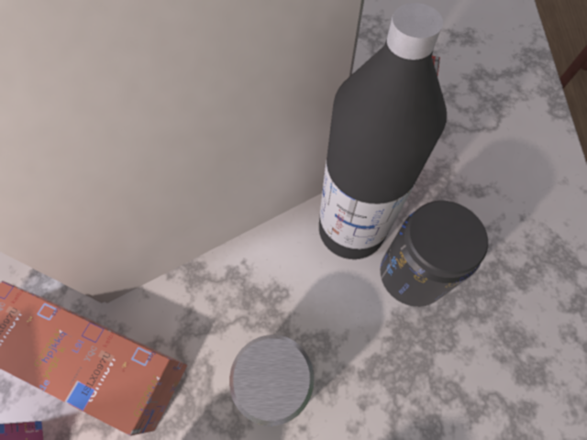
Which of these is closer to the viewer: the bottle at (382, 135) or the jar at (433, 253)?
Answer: the bottle
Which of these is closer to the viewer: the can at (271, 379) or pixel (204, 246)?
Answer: the can at (271, 379)
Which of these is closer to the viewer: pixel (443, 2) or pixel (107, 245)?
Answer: pixel (107, 245)
